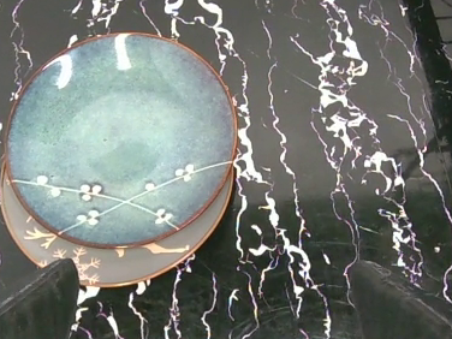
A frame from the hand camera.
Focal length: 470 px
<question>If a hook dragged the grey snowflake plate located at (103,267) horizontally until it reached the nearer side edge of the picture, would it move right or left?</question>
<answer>Left</answer>
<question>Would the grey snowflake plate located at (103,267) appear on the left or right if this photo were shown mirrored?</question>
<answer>Right</answer>
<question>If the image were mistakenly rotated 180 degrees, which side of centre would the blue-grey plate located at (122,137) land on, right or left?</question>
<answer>Right</answer>
